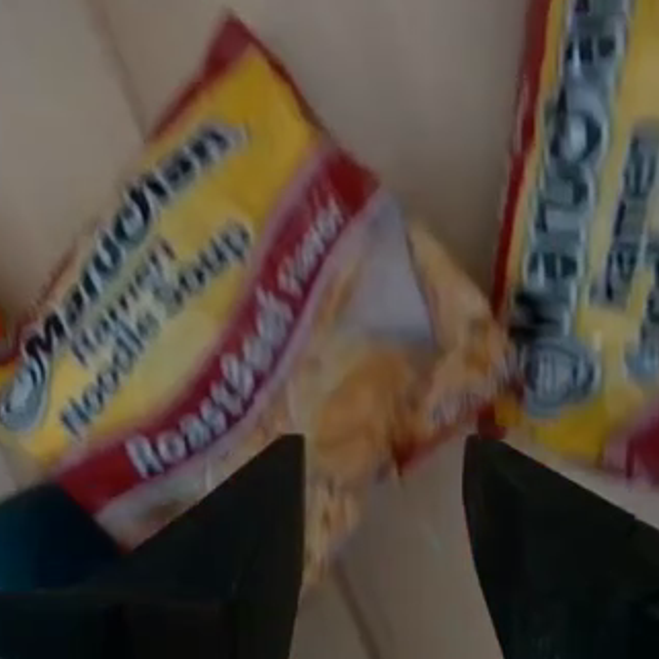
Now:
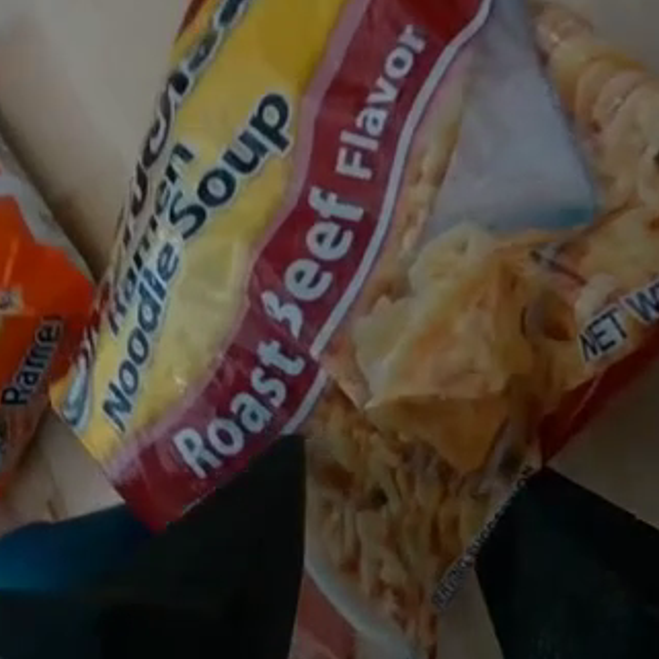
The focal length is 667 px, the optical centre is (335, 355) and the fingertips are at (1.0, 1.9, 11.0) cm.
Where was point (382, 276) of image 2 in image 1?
[305, 355]
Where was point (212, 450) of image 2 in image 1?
[158, 458]
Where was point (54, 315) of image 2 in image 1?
out of view
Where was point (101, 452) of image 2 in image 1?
[48, 453]
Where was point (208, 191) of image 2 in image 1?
[186, 280]
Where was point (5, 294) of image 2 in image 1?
out of view
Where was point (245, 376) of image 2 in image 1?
[197, 408]
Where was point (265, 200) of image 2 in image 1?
[229, 294]
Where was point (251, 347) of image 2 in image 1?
[207, 390]
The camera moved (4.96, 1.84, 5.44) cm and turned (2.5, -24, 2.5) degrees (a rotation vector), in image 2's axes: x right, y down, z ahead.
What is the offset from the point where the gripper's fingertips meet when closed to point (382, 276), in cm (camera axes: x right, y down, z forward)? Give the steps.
In image 1: (305, 355)
Lens distortion: small
With the camera's turn undone = (305, 355) rotated by (-2.5, 24, -2.5) degrees = (598, 381)
Disparity in x = 598 − 382 = 216 px
Pixels from centre = 598 − 335 = 263 px
Depth = (focal length × move right − pixels from centre × move ahead) / disparity = (667 × 4.96 − 263 × 5.44) / 216 = (3308.32 − 1430.72) / 216 = 1877.6 / 216 = 8.7 cm
Right of the camera = (x − centre x) × depth / focal length = (382 − 335) × 8.7 / 667 = 0.6 cm
Down from the camera = (y − centre y) × depth / focal length = (276 − 355) × 8.7 / 667 = -1.0 cm
From the fingertips = (right, down, depth) − fingertips = (0.6, -1.0, 8.7) − (1.0, 1.9, 11.0) = (-0.4, -2.9, -2.3) cm
Between the fingers? no
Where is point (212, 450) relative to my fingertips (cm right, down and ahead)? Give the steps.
In image 1: (158, 458)
Lens distortion: small
With the camera's turn undone = (158, 458) rotated by (-2.5, 24, -2.5) degrees = (447, 487)
Disparity in x = 447 − 212 = 235 px
Pixels from centre = 447 − 335 = 112 px
Depth = (focal length × move right − pixels from centre × move ahead) / disparity = (667 × 4.96 − 112 × 5.44) / 235 = (3308.32 − 609.28) / 235 = 2699.04 / 235 = 11.5 cm
Right of the camera = (x − centre x) × depth / focal length = (212 − 335) × 11.5 / 667 = -2.1 cm
Down from the camera = (y − centre y) × depth / focal length = (450 − 355) × 11.5 / 667 = 1.6 cm
From the fingertips = (right, down, depth) − fingertips = (-2.1, 1.6, 11.5) − (1.0, 1.9, 11.0) = (-3.1, -0.3, 0.5) cm
Between the fingers? maybe
